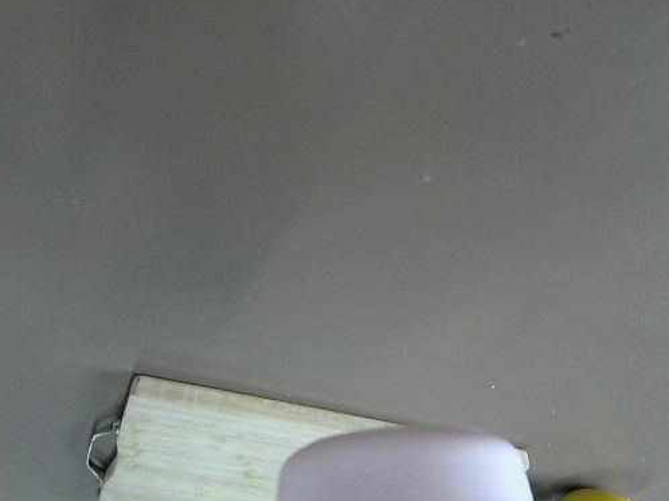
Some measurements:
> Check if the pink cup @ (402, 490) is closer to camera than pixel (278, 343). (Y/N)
Y
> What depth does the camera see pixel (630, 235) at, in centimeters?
34.9
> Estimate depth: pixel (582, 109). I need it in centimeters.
28.7
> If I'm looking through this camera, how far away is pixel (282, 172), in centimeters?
31.9
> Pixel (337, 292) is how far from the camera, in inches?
15.3
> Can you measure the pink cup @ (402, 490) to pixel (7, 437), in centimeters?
51.7
